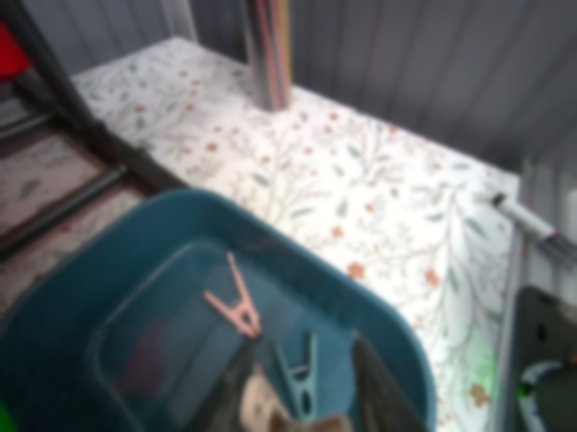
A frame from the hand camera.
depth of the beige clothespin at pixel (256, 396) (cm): 8.2
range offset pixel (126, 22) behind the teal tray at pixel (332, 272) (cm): 33.4
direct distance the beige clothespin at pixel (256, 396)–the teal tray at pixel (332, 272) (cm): 10.1
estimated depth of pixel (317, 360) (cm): 19.5
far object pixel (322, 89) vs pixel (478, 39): pixel (322, 89)
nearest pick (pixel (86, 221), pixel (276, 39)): pixel (86, 221)
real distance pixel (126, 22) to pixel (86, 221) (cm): 45.2
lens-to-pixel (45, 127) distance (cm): 33.0
